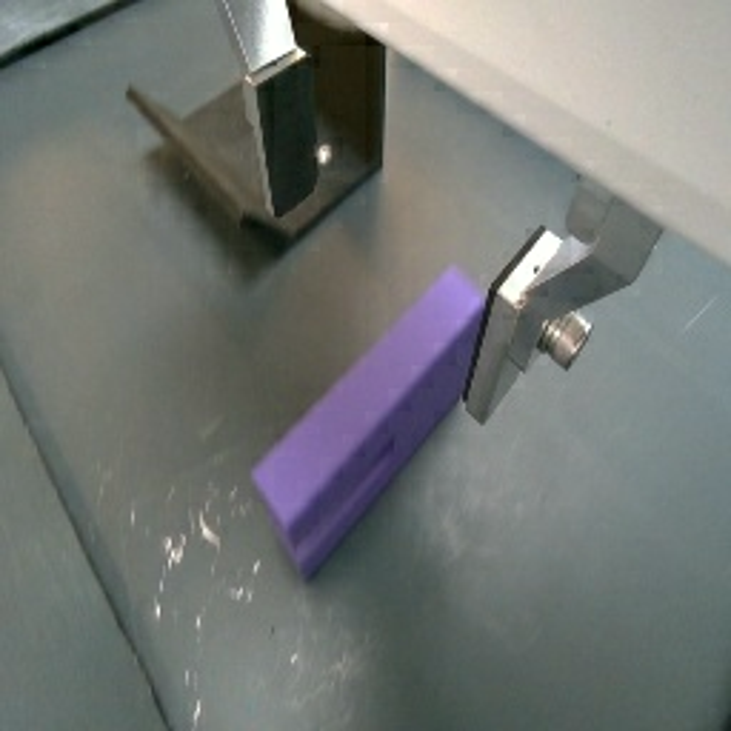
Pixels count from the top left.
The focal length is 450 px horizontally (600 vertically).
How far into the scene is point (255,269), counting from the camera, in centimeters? Seen from the camera, point (255,269) lies at a depth of 25.4 cm.
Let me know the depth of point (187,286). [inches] Point (187,286) sits 9.8 in from the camera.
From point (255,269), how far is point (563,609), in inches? Going straight from point (255,269) to point (563,609) covers 7.7 in.
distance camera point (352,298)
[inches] Point (352,298) sits 9.6 in from the camera.
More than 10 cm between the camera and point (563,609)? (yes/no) Yes
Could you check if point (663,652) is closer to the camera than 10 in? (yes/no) Yes
